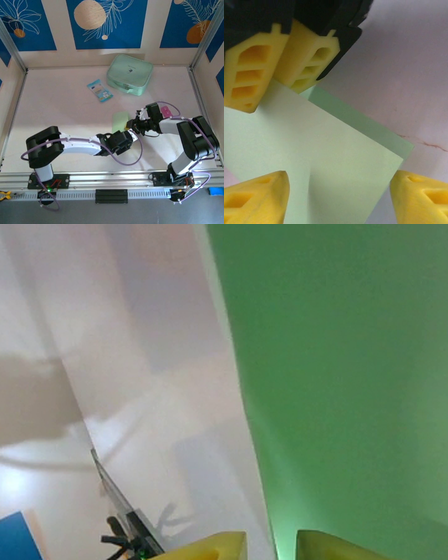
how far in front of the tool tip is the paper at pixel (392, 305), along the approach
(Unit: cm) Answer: 2.0
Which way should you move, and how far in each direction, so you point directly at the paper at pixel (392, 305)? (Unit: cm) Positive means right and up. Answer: (2.3, 4.3)
